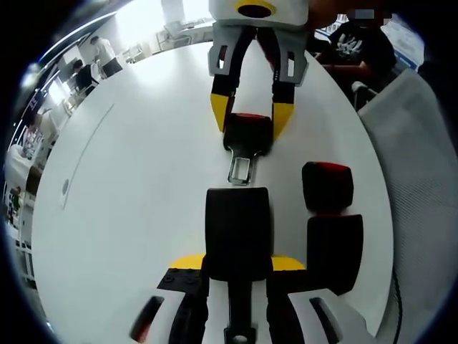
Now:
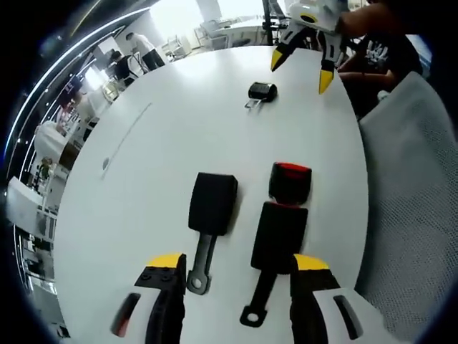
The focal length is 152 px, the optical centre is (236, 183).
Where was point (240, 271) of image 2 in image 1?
hidden
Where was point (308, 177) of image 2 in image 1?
[349, 177]
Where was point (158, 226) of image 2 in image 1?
[158, 279]
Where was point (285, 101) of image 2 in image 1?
hidden
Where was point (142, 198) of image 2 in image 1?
[120, 236]
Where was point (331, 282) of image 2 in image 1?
on the gripper
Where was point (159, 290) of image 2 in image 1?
on the gripper
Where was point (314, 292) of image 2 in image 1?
on the gripper
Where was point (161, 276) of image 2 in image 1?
on the gripper
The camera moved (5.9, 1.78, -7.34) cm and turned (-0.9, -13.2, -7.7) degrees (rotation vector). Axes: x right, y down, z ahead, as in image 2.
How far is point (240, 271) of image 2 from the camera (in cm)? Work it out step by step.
In image 1: hidden, so can't triangulate
Depth ≈ 16.2 cm
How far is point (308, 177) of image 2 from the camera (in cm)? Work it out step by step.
In image 1: (349, 177)
Lens distortion: too large to triangulate
Depth ≈ 16.8 cm
